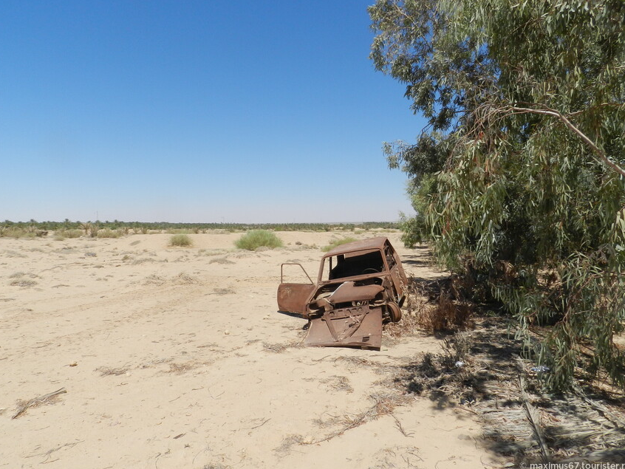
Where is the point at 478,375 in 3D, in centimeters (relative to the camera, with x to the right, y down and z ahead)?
(200, 170, 431)

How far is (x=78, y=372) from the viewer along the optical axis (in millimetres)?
5148

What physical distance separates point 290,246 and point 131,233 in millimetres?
23035

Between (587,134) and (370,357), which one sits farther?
(370,357)

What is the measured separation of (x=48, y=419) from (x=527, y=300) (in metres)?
5.36

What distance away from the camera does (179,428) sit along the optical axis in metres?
3.61

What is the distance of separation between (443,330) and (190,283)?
892 cm

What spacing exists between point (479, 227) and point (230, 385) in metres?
3.51

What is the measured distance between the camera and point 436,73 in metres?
8.33

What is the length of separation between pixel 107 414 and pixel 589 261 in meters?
5.09

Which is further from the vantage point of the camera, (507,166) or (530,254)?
(530,254)

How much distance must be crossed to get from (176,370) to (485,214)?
454 centimetres

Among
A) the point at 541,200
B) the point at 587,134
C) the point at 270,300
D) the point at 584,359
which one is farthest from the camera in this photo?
the point at 270,300

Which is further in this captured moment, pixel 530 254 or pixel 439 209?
pixel 530 254

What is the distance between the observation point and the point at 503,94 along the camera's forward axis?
184 inches

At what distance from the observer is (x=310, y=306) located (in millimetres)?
6748

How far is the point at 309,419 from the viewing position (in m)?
3.65

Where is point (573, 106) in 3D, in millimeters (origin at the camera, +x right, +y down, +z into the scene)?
(2968, -1453, 4041)

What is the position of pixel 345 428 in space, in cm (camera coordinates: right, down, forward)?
(32, 188, 346)

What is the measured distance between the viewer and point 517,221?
669cm

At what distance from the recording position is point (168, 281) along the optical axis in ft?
42.2

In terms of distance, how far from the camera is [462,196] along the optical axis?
11.0 ft

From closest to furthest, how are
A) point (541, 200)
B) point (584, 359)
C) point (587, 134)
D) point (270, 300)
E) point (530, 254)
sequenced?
point (587, 134) → point (541, 200) → point (584, 359) → point (530, 254) → point (270, 300)
